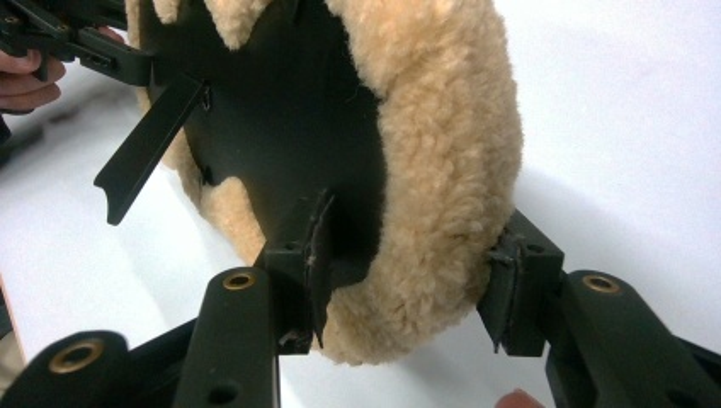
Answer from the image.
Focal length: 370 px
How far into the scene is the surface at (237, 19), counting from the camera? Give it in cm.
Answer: Maybe 12.4 cm.
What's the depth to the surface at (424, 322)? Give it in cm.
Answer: It's 8.4 cm away.
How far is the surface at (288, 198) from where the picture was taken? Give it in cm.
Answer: Around 13.9 cm.
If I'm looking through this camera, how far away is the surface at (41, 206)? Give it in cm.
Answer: Somewhere near 27.3 cm.
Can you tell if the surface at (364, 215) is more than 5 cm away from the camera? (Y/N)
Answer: Y
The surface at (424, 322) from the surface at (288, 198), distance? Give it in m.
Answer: Looks like 0.075 m.
